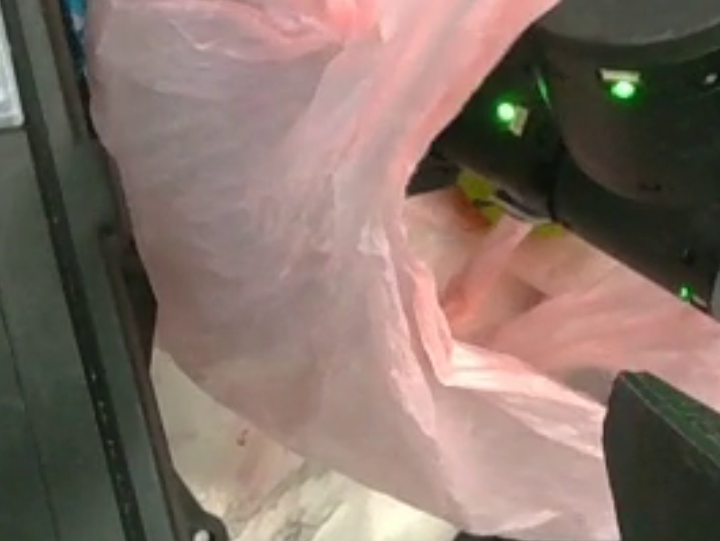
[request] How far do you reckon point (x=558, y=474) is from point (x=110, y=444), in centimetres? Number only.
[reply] 11.1
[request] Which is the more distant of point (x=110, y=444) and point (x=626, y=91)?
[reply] point (x=110, y=444)
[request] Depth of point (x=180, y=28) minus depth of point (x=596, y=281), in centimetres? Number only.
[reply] -9.0
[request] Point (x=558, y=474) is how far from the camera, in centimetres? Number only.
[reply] 26.6
